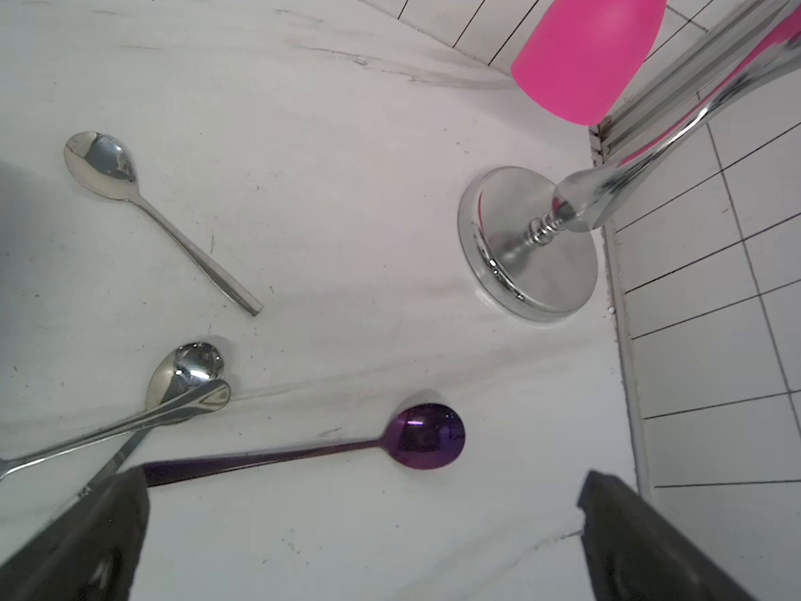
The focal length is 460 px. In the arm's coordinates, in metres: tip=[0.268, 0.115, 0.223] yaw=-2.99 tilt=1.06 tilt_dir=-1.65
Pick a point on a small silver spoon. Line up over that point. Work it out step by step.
Small silver spoon: pixel (97, 157)
Where the gripper would land: (228, 526)
Offset right in the picture: about -0.122 m
Offset up in the picture: about 0.200 m
Picture right, in the arm's axes = (cos(yaw), sin(yaw)) = (cos(-2.99), sin(-2.99)) = (-0.989, -0.151)
Picture up, in the arm's axes = (-sin(yaw), cos(yaw)) = (0.151, -0.989)
Move = offset right * picture right + offset up * picture up = -0.122 * (-0.989, -0.151) + 0.200 * (0.151, -0.989) = (0.151, -0.179) m
Goal = tip + move = (0.268, 0.115) + (0.151, -0.179) = (0.419, -0.064) m
Length of the move = sqrt(0.151^2 + (-0.179)^2) = 0.234 m
Already lined up (within 0.02 m)? 0.234 >= 0.02, so no
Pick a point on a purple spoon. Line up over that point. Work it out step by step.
Purple spoon: pixel (419, 438)
Where the gripper would land: (228, 526)
Offset right in the picture: about 0.115 m
Offset up in the picture: about 0.048 m
Picture right, in the arm's axes = (cos(yaw), sin(yaw)) = (cos(-2.99), sin(-2.99)) = (-0.989, -0.151)
Picture up, in the arm's axes = (-sin(yaw), cos(yaw)) = (0.151, -0.989)
Move = offset right * picture right + offset up * picture up = 0.115 * (-0.989, -0.151) + 0.048 * (0.151, -0.989) = (-0.106, -0.065) m
Goal = tip + move = (0.268, 0.115) + (-0.106, -0.065) = (0.162, 0.050) m
Length of the move = sqrt((-0.106)^2 + (-0.065)^2) = 0.124 m
Already lined up (within 0.02 m)? 0.124 >= 0.02, so no
